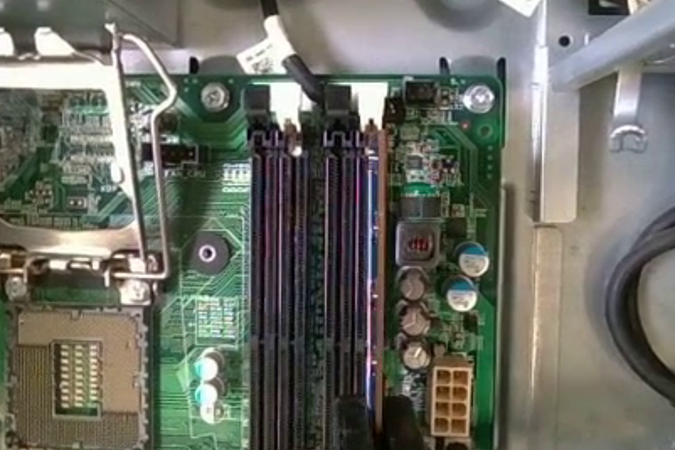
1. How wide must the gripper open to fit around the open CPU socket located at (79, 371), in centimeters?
3.9
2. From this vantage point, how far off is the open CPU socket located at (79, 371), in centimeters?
18.9
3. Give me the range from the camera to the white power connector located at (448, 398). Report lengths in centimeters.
17.2
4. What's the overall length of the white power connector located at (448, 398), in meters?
0.022
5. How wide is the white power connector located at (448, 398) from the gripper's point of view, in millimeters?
11
